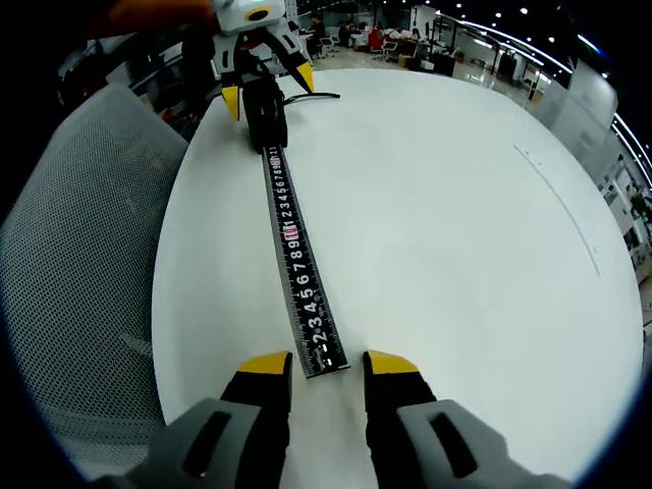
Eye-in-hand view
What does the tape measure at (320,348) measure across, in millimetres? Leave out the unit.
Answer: 26
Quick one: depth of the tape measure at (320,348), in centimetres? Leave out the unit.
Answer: 12.2
